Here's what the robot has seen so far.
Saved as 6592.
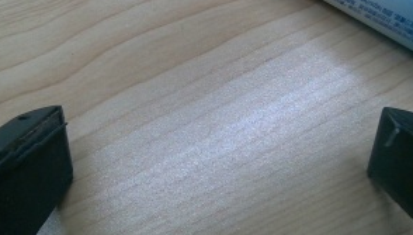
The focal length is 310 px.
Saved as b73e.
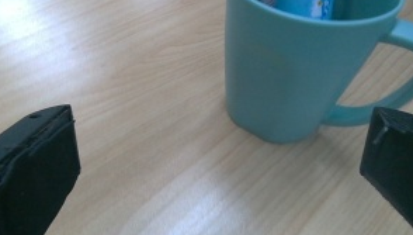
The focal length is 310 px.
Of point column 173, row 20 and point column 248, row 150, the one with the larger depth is point column 173, row 20.
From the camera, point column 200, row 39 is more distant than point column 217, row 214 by 10.7 centimetres.
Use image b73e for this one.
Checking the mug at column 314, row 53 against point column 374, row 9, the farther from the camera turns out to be point column 374, row 9.
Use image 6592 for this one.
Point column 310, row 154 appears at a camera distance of 10.3 centimetres.
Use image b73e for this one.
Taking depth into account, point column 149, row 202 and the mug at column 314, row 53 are 12.4 centimetres apart.
